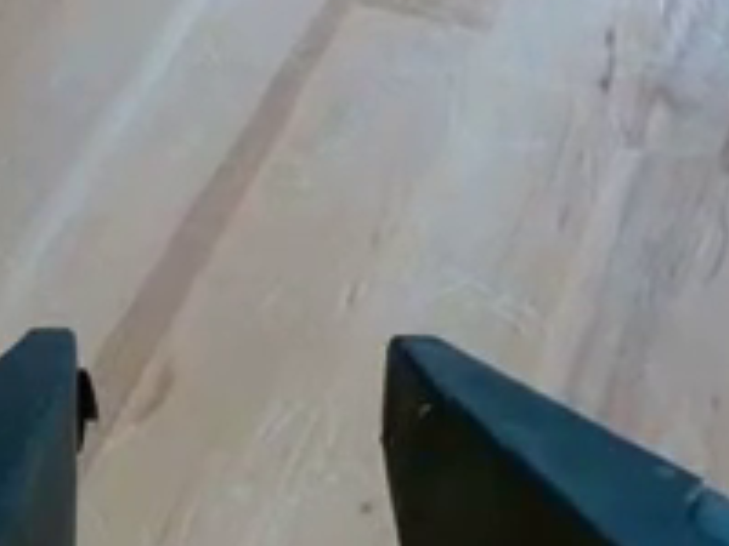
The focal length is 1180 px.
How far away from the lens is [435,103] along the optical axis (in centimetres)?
35.2

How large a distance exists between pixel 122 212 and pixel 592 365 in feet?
0.428

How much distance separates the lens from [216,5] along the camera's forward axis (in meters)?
0.380

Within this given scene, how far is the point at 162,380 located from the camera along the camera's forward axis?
0.302 m

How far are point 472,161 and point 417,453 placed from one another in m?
0.246

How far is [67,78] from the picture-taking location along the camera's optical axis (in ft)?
1.194

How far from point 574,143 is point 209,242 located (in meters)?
0.103

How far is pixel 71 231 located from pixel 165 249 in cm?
2.9

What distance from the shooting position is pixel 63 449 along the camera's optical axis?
9.0 cm

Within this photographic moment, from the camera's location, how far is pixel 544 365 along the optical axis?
303mm

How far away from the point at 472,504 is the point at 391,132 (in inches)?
10.36

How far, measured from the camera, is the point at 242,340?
30.8cm

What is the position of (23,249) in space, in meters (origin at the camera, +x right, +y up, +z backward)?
(-0.097, 0.006, -0.326)

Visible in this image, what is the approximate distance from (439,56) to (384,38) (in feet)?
0.060

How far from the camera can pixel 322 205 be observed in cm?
33.2

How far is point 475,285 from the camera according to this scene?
0.316 metres

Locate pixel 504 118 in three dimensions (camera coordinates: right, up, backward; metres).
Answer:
(0.037, 0.044, -0.348)

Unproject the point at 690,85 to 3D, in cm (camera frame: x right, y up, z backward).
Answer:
(8.8, 5.3, -35.2)
